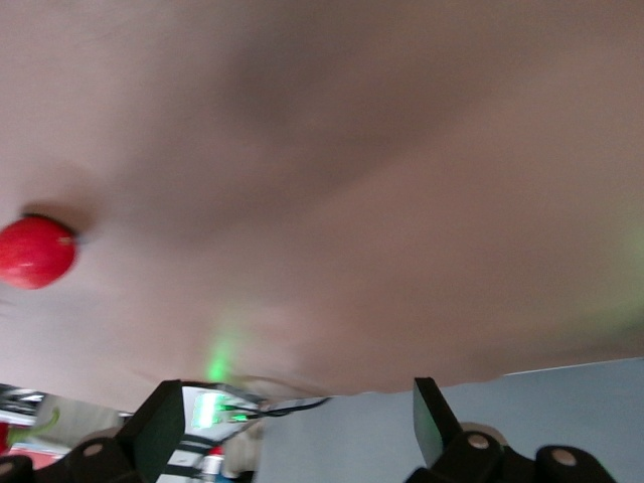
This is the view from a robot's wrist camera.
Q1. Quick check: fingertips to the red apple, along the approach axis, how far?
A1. 9.3 in

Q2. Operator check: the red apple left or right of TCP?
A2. Left

